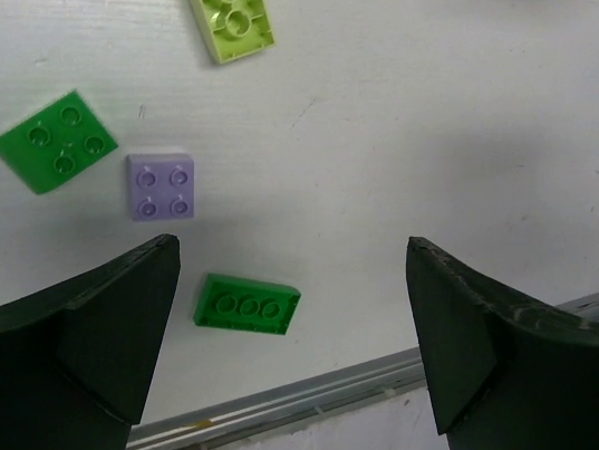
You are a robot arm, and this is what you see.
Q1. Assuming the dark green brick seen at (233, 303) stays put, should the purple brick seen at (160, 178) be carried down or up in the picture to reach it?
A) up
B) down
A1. B

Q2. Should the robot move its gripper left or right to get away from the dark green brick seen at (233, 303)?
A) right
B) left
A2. A

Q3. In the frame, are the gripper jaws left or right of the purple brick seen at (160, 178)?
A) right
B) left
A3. A

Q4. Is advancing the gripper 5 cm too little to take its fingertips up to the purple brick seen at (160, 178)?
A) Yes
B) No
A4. A

